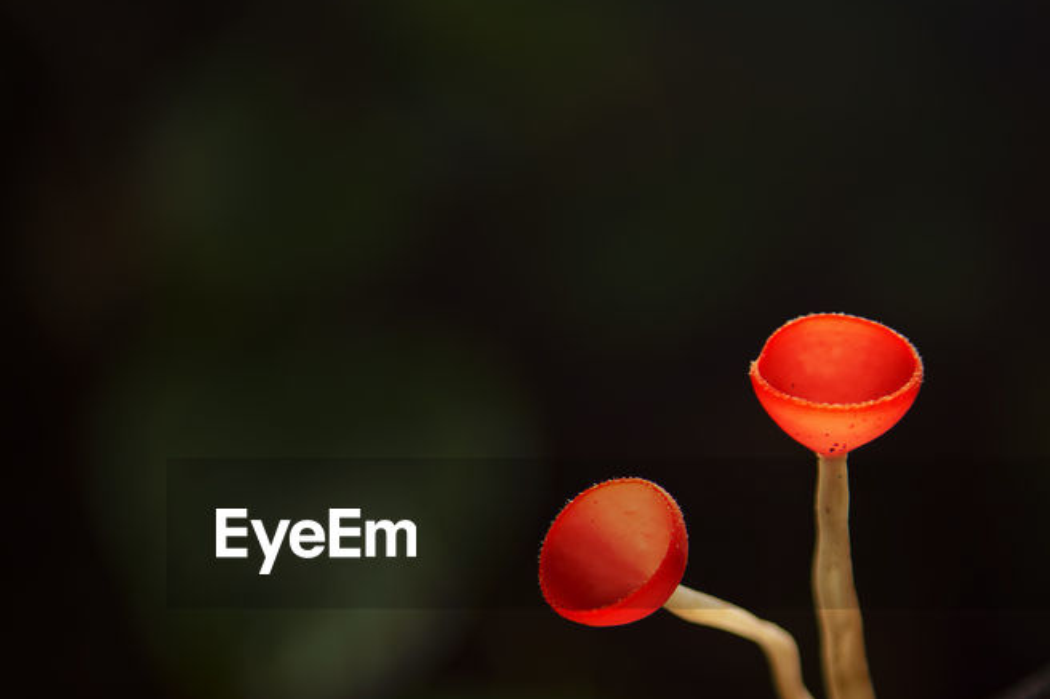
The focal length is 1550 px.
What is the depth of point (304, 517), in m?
0.212
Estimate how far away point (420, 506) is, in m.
0.222
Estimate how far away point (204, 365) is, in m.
0.225
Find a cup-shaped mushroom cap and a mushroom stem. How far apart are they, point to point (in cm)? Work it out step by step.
Cup-shaped mushroom cap: at (834, 379), depth: about 14.7 cm
Mushroom stem: at (844, 623), depth: about 15.7 cm
Gap across the image: about 2.4 cm
Depth gap = 15.7 - 14.7 = 1.0 cm
Distance = sqrt(gap across the image^2 + depth gap^2) = sqrt(2.4^2 + 1.0^2) = 2.6 cm
